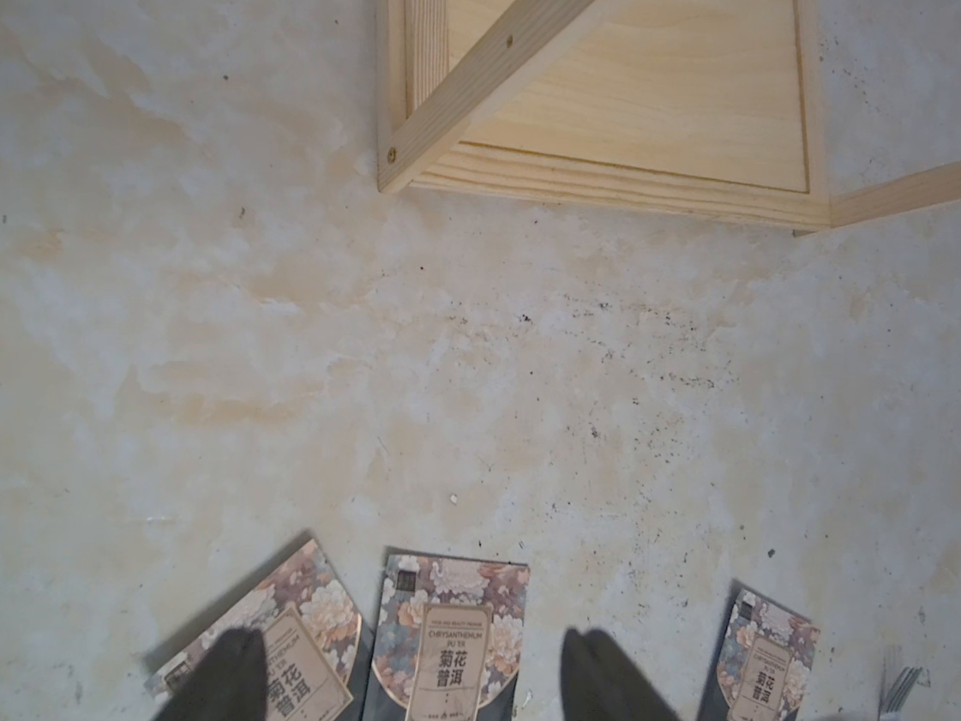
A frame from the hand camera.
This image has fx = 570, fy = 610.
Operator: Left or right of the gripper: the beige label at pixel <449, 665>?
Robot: right
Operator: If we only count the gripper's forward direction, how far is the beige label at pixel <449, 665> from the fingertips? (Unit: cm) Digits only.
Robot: 11.1
